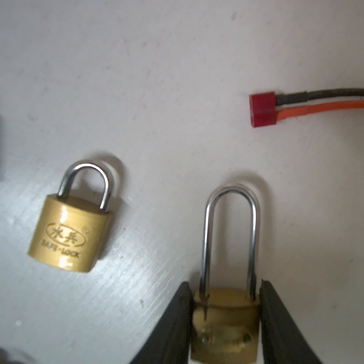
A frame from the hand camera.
The brass long-shackle padlock at pixel (225, 318) lies at roughly 3.3 inches from the camera.
From the lens, the point at (45, 22) is about 3.8 inches away.
The point at (88, 322) has a depth from the camera of 4.2 inches.
The depth of the point at (146, 167) is 3.8 inches.
Relative to the camera, the point at (135, 92) sits at a depth of 3.7 inches.
The distance separating the brass long-shackle padlock at pixel (225, 318) and the point at (146, 167) is roughly 2.7 inches.
